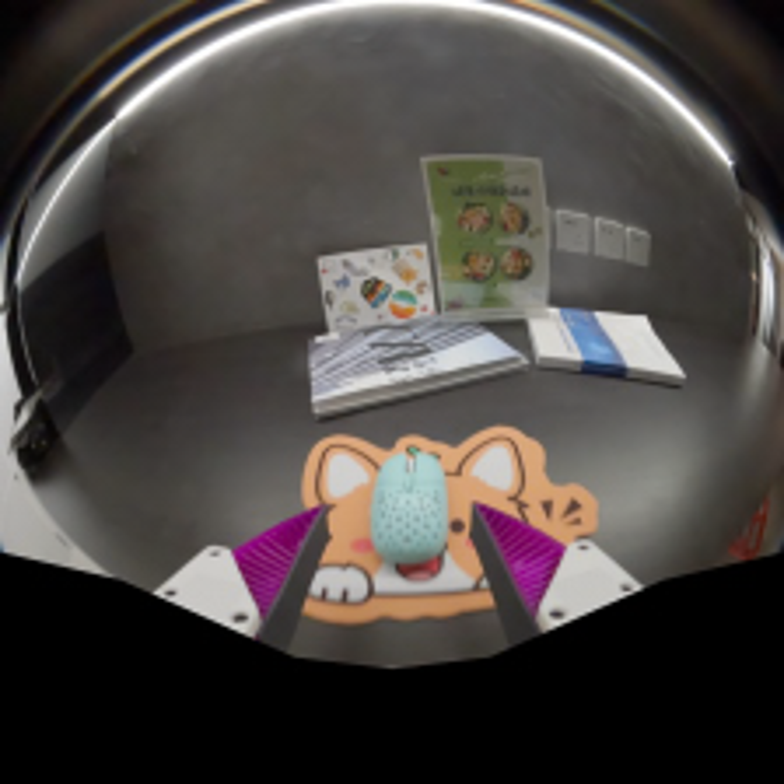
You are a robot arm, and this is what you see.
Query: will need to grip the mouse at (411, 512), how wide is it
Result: Around 5.3 centimeters
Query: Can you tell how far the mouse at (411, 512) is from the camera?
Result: Around 20.1 centimeters
